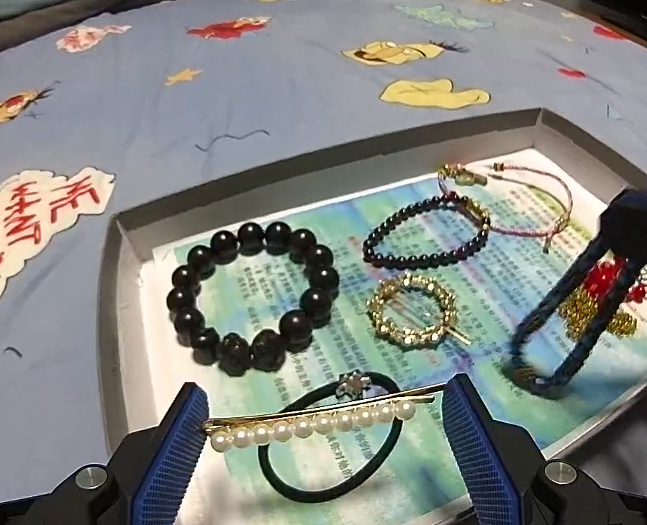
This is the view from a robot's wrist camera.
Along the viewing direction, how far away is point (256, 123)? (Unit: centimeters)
34.5 cm
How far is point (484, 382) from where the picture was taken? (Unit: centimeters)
16.9 cm
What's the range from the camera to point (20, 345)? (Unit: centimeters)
18.9 cm
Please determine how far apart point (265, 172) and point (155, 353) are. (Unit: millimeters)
112 mm
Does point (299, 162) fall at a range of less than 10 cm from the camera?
nope
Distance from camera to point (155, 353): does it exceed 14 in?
nope
